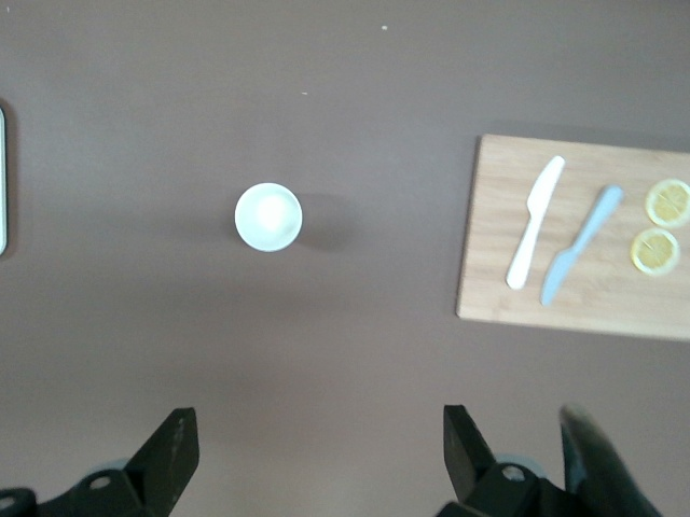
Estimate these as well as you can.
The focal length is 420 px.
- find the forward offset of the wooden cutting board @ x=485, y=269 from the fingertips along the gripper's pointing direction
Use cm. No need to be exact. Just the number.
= 38
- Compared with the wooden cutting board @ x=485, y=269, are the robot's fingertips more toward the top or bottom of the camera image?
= bottom
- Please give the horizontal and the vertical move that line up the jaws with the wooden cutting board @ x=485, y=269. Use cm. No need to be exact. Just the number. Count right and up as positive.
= (19, 0)
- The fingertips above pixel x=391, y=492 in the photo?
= yes
